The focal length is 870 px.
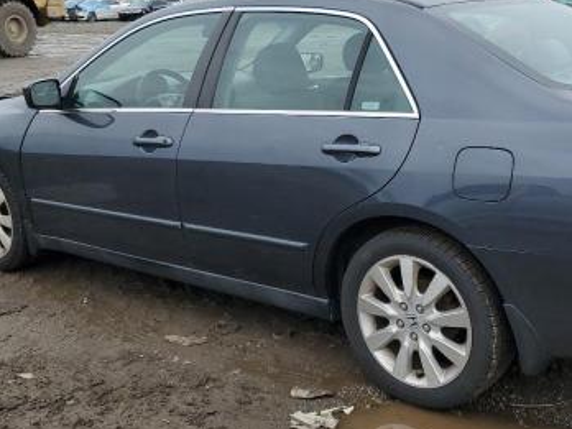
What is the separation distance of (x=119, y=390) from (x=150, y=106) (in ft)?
4.31

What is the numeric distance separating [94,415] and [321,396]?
0.86 metres

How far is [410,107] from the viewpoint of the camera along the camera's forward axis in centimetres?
312

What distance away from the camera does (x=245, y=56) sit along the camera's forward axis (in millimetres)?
3785

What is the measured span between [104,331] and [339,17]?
6.09 feet

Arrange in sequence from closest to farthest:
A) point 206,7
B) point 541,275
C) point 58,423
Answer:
point 541,275
point 58,423
point 206,7

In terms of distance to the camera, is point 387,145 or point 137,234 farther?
point 137,234

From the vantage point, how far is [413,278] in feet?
10.2

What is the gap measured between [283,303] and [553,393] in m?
1.14

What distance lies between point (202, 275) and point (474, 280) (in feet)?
4.66

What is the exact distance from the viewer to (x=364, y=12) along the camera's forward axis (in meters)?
3.42

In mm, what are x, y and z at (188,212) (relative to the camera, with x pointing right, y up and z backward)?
(-421, 8, -3843)

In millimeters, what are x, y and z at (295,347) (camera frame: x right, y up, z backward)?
(43, -591, -3891)

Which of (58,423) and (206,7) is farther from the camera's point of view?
(206,7)

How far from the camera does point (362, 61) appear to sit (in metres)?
3.35

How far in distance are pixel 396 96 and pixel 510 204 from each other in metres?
0.65

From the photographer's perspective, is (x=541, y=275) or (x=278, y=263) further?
(x=278, y=263)

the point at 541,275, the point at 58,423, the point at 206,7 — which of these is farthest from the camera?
the point at 206,7

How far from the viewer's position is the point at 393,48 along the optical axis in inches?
128

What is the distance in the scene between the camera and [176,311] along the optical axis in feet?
14.4

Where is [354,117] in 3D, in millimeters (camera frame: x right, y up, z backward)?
(258, 366, -3270)

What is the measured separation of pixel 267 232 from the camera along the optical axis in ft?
11.6

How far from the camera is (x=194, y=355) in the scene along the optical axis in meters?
3.87
